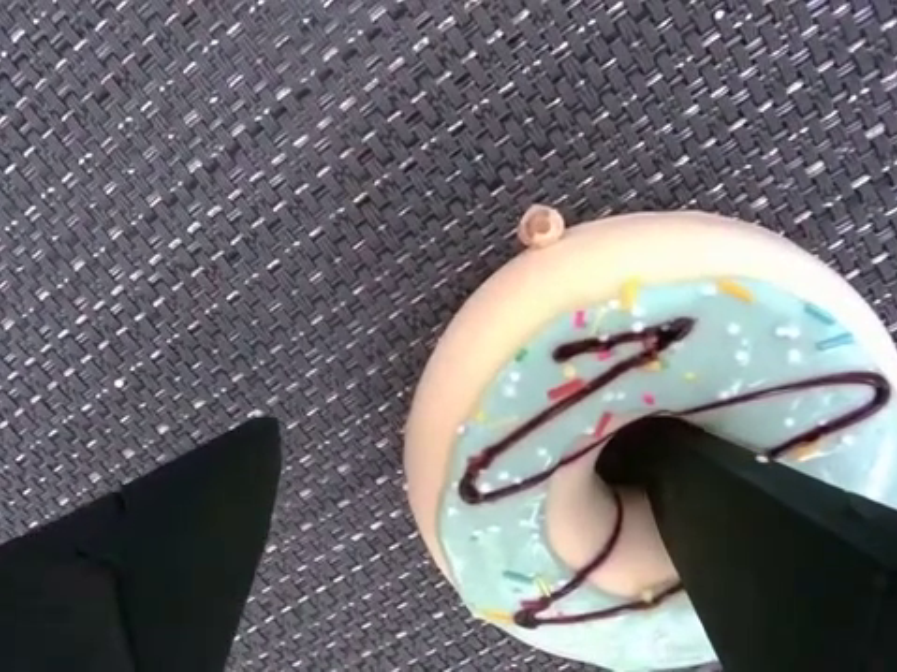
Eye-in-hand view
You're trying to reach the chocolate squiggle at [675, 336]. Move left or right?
Right
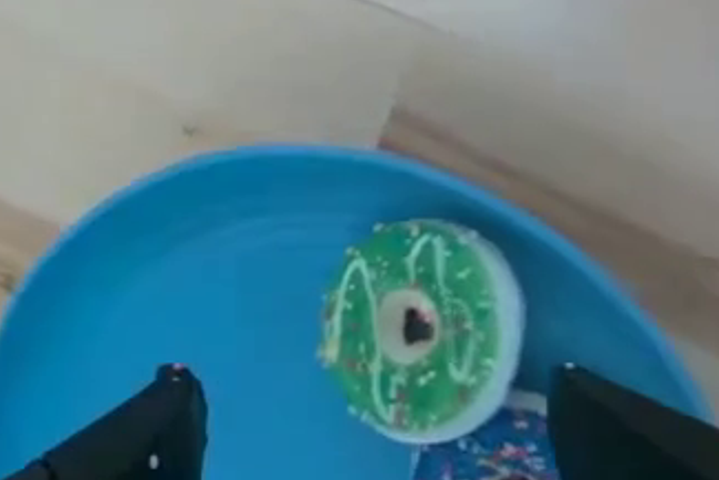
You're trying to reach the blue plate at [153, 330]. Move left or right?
Left
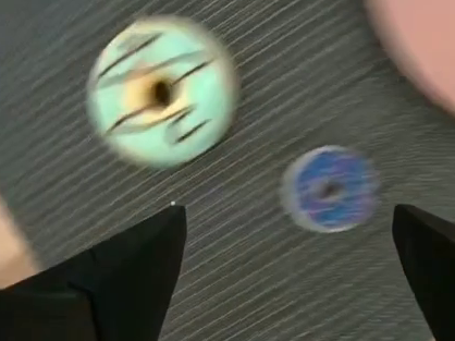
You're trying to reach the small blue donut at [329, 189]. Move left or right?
Right
